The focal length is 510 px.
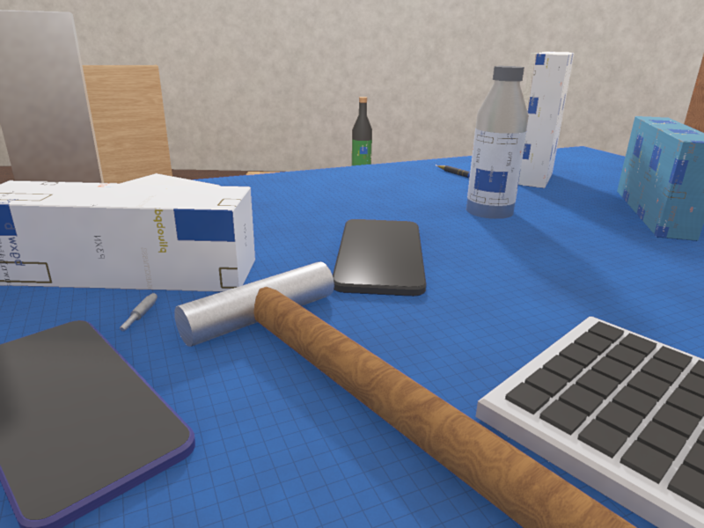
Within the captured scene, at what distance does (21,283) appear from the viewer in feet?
1.29

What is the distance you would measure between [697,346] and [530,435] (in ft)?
0.56

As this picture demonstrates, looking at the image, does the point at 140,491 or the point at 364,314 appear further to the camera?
the point at 364,314

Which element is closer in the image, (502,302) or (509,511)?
(509,511)

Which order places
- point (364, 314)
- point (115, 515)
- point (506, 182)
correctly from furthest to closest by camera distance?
point (506, 182), point (364, 314), point (115, 515)

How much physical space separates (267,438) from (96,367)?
4.44 inches

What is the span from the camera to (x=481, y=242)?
1.632 feet

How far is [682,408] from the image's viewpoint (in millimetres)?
254

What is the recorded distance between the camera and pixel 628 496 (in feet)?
0.70

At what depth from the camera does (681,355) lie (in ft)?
0.97

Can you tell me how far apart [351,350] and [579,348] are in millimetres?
136

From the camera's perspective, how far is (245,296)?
1.103 feet

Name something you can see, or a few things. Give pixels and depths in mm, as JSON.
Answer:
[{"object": "box", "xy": [125, 236], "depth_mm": 375}, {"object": "hammer", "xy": [396, 399], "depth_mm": 248}, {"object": "bottle", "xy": [498, 146], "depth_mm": 531}]

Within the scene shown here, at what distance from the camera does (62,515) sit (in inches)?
7.97

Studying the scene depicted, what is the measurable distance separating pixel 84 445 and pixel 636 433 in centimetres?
25.6

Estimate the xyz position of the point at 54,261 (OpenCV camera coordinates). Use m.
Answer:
(-0.224, -0.002, 0.386)

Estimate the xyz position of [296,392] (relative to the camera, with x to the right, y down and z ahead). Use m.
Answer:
(-0.031, 0.071, 0.286)

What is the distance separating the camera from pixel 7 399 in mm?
263
